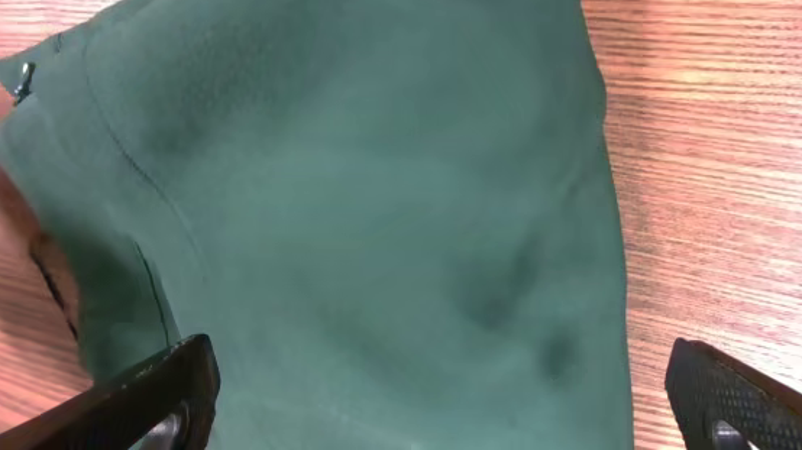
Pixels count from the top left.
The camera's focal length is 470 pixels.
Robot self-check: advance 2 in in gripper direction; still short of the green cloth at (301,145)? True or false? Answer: true
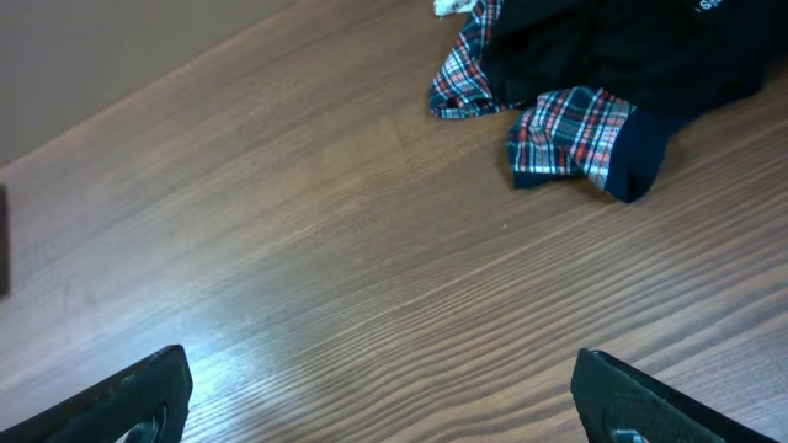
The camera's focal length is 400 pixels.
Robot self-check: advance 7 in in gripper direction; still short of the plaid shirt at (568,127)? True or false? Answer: true
